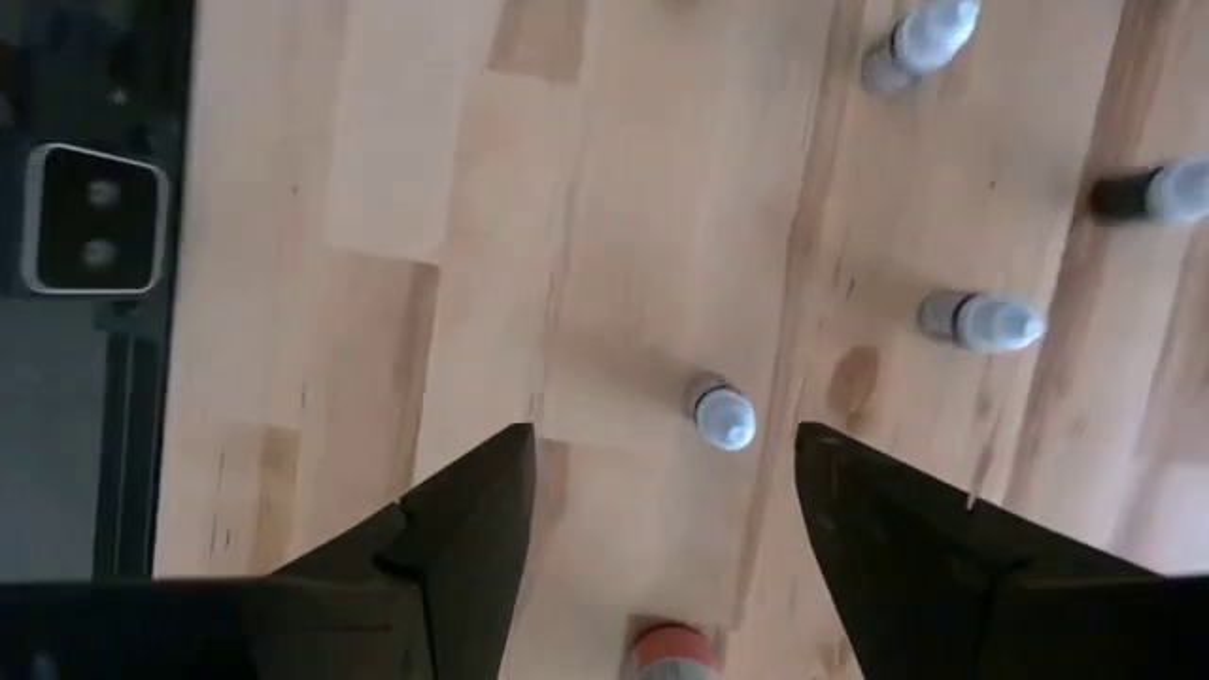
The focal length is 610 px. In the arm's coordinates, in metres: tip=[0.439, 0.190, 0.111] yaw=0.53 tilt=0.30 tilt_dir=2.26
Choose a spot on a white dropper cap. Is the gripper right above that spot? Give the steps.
White dropper cap: at (724, 416)
Going straight down, the gripper lands at: (659, 371)
Gap right in the image ≈ 0.019 m
Gap up in the image ≈ -0.009 m
Image right, in the arm's axes = (cos(yaw), sin(yaw)) = (cos(0.53), sin(0.53)) = (0.863, 0.506)
Image up, in the arm's axes = (-sin(yaw), cos(yaw)) = (-0.506, 0.863)
Move = gap right · image right + gap up · image up = 0.019 · (0.863, 0.506) + (-0.009) · (-0.506, 0.863) = (0.021, 0.002) m
Goal = tip + move = (0.439, 0.190) + (0.021, 0.002) = (0.460, 0.192) m
Distance to move = √(0.021² + 0.002²) = 0.021 m
Lined up (within 0.02 m)? 0.021 ≥ 0.02, so no
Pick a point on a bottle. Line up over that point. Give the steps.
Bottle: at (988, 323)
Going straight down, the gripper lands at: (659, 371)
Gap right in the image ≈ 0.099 m
Gap up in the image ≈ 0.019 m
Image right, in the arm's axes = (cos(yaw), sin(yaw)) = (cos(0.53), sin(0.53)) = (0.863, 0.506)
Image up, in the arm's axes = (-sin(yaw), cos(yaw)) = (-0.506, 0.863)
Move = gap right · image right + gap up · image up = 0.099 · (0.863, 0.506) + 0.019 · (-0.506, 0.863) = (0.076, 0.066) m
Goal = tip + move = (0.439, 0.190) + (0.076, 0.066) = (0.515, 0.256) m
Distance to move = √(0.076² + 0.066²) = 0.101 m
Lined up already (within 0.02 m)? 0.101 ≥ 0.02, so no
